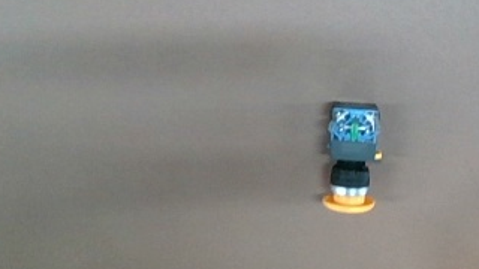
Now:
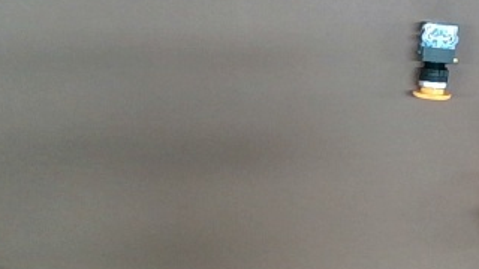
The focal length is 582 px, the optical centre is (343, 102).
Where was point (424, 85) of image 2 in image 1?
[337, 192]
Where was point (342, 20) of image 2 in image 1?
[220, 103]
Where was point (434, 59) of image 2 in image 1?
[349, 156]
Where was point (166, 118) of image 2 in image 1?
out of view
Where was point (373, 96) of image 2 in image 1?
[270, 203]
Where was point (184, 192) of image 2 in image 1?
out of view
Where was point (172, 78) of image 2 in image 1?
out of view
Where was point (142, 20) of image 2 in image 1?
out of view
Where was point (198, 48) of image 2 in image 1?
[23, 147]
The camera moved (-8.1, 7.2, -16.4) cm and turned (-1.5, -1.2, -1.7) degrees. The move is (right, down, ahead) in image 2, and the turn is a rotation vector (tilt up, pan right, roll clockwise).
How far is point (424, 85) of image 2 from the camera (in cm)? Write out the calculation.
Match in image 1: (337, 192)
Lens distortion: small
With the camera's turn undone = (337, 192) rotated by (1.5, 1.2, 1.7) degrees = (347, 176)
Shift in y = 176 − 85 = 91 px
Pixels from centre = 176 − 102 = 74 px
Depth = (focal length × move down − pixels from centre × move ahead) / shift = (582 × 7.2 − 74 × (-16.4)) / 91 = (4190.4 − (-1213.6)) / 91 = 5404 / 91 = 59.4 cm
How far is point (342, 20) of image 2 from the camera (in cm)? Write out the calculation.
Match in image 1: (220, 103)
Lens distortion: small
With the camera's turn undone = (220, 103) rotated by (1.5, 1.2, 1.7) degrees = (233, 84)
Shift in x = 233 − 342 = -109 px
Pixels from centre = 233 − 343 = -110 px
Depth = (focal length × move right − pixels from centre × move ahead) / shift = (582 × (-8.1) − (-110) × (-16.4)) / (-109) = (-4714.2 − 1804) / (-109) = -6518.2 / (-109) = 59.8 cm
